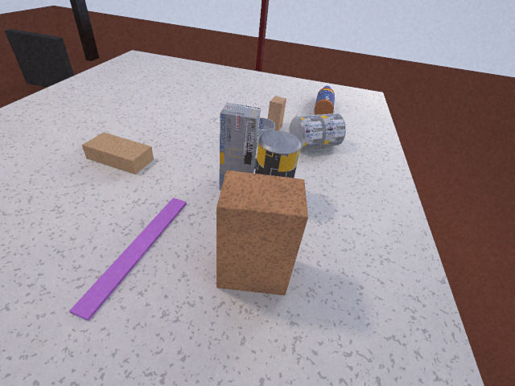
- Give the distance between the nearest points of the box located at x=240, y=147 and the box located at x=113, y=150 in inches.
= 6.0
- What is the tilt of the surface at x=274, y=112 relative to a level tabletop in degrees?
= 90
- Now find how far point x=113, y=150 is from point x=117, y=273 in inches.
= 10.1
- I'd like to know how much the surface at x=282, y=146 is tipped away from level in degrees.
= 2
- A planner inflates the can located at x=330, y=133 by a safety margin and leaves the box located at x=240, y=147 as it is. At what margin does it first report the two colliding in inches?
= 5.9
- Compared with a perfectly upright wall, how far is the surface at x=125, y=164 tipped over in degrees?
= 0
